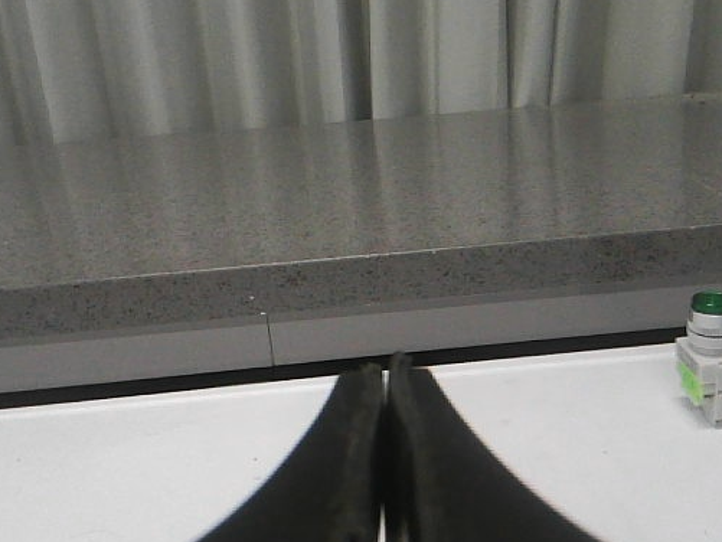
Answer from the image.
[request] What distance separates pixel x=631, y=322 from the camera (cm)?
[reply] 54.8
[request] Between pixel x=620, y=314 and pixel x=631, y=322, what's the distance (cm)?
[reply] 1.2
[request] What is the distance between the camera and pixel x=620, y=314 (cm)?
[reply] 54.5
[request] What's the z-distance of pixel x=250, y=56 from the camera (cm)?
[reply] 105.4
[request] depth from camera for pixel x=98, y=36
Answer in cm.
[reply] 106.4
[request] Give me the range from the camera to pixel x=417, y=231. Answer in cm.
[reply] 55.6
